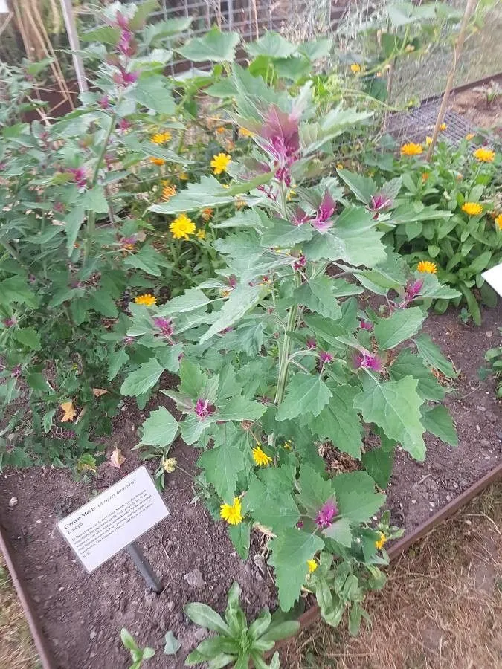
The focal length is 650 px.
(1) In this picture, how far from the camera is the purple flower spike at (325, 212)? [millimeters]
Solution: I'd say 782 mm.
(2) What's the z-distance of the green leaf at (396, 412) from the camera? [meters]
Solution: The green leaf at (396, 412) sits about 0.854 m away.
